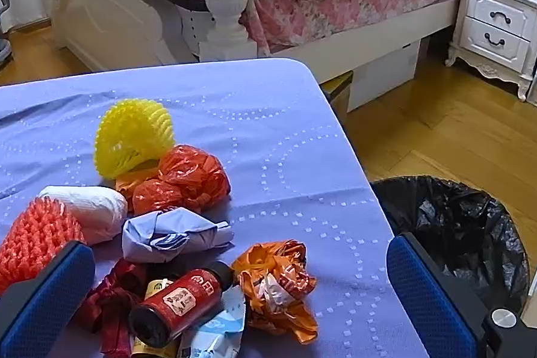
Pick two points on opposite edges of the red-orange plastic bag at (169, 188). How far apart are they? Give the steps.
Real size ~ 7.0 cm
Edges: (129, 209), (220, 163)
Size in pixels = sqrt((220 - 129)**2 + (209 - 163)**2) = 102 px
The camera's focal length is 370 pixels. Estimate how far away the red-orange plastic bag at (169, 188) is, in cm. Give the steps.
Distance from the camera = focal length * real size / size in pixels = 370 * 7.0 / 102 = 25.4 cm
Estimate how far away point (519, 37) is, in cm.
144.0
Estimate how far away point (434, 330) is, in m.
0.08
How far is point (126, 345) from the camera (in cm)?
17.9
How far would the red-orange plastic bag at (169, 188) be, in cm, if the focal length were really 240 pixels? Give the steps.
Distance from the camera = focal length * real size / size in pixels = 240 * 7.0 / 102 = 16.5 cm
